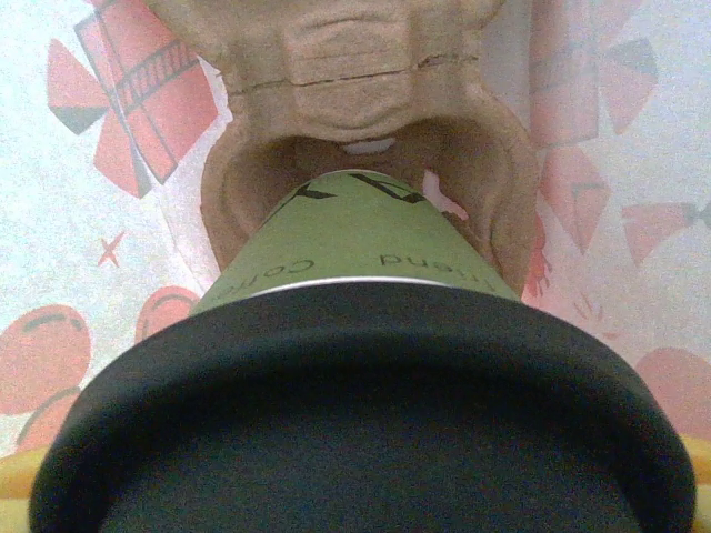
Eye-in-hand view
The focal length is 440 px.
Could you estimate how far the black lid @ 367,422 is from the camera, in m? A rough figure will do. 0.05m
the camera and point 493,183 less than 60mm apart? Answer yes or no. no
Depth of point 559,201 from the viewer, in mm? 188mm
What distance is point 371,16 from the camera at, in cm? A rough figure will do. 12cm
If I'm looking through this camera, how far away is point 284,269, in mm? 71mm
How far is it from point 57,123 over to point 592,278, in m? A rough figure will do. 0.24m
